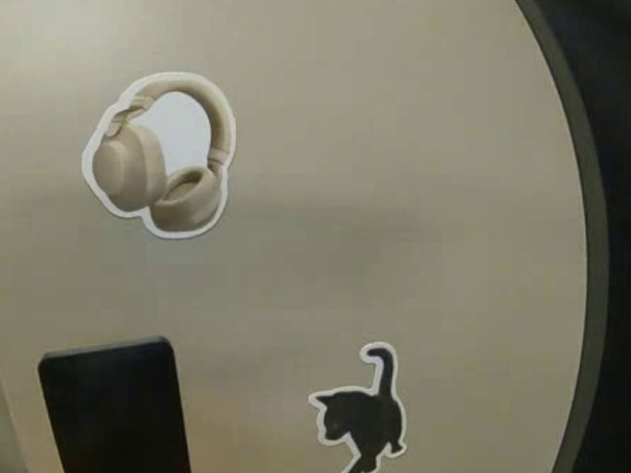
How far from the camera would you say the black cat sticker at [358, 416] is? Round it.
=> 6 inches
The black cat sticker at [358, 416] is how far from the point at [395, 176]? Round it.
=> 4 inches
Which one is closer up, the point at [395, 176] or the point at [94, 300]?
=> the point at [94, 300]
Find the depth of the point at [491, 232]. Round it.
=> 7 inches
closer one? the point at [212, 34] / the point at [418, 259]
=> the point at [212, 34]
the depth at the point at [465, 100]? Round it.
=> 6 inches
